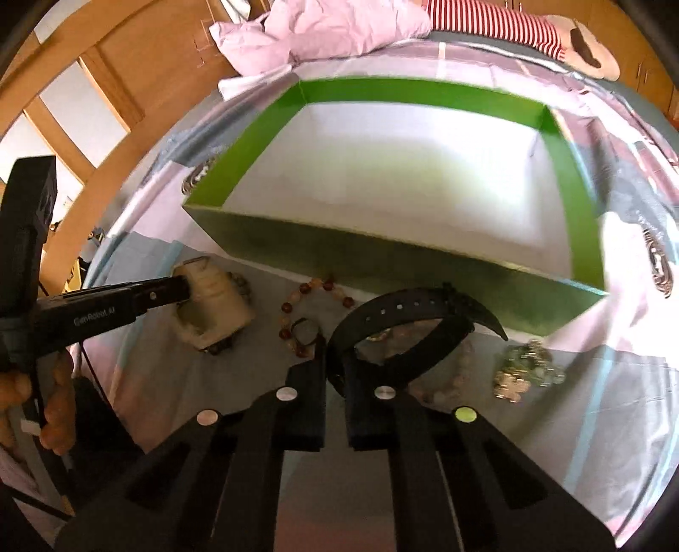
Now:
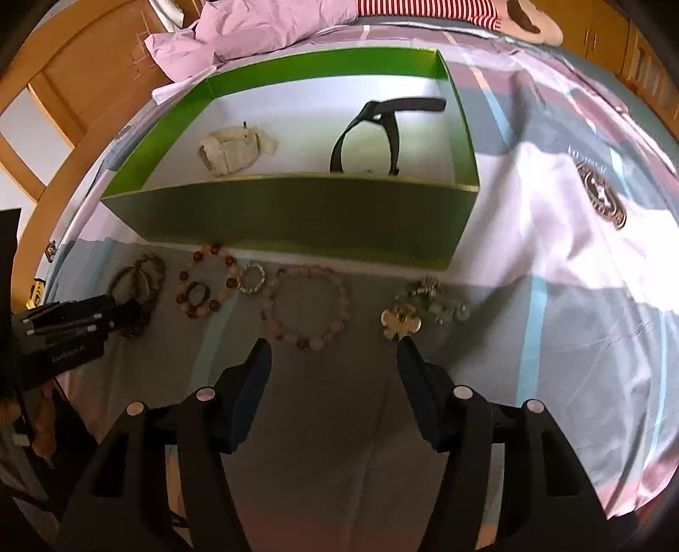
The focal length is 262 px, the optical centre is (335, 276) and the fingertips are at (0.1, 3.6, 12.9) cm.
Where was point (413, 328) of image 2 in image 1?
[524, 388]
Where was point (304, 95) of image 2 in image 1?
[401, 120]
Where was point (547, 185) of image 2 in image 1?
[624, 257]
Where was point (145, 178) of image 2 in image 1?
[233, 187]
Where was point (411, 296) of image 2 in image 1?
[521, 359]
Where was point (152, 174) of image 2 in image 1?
[240, 182]
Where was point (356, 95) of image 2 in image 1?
[455, 131]
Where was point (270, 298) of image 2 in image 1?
[395, 348]
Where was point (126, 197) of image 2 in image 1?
[222, 214]
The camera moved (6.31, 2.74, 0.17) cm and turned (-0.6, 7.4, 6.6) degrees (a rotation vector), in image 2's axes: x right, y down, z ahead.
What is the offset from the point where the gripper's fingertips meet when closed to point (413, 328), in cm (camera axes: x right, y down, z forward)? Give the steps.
In image 1: (524, 388)
Lens distortion: too large to triangulate
Estimated depth: about 13.0 cm
Right of the camera: about 4.1 cm
Down from the camera: about 2.7 cm
From the fingertips = (right, down, depth) - fingertips = (4.1, 2.7, 13.0) - (0.1, 3.6, 12.9) = (4.0, -0.9, 0.1) cm
If I closed now, would that point be between the fingertips? maybe
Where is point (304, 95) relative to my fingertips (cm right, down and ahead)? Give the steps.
In image 1: (401, 120)
Lens distortion: too large to triangulate
Estimated depth: about 24.1 cm
Right of the camera: about -3.5 cm
Down from the camera: about -20.3 cm
From the fingertips = (right, down, depth) - fingertips = (-3.5, -20.3, 24.1) - (0.1, 3.6, 12.9) = (-3.6, -23.9, 11.2) cm
If I closed now, would that point be between the fingertips? no
